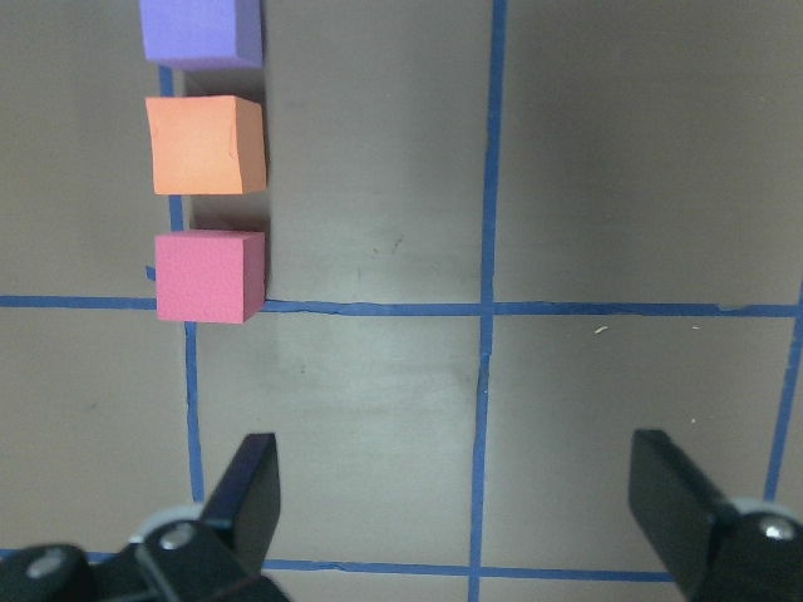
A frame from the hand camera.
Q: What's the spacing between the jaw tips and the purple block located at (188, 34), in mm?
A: roughly 322 millimeters
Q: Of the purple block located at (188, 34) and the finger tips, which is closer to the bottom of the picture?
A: the finger tips
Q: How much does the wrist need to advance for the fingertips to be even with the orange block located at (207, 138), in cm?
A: roughly 23.9 centimeters
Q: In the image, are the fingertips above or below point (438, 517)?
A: above
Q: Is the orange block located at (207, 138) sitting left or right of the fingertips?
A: left
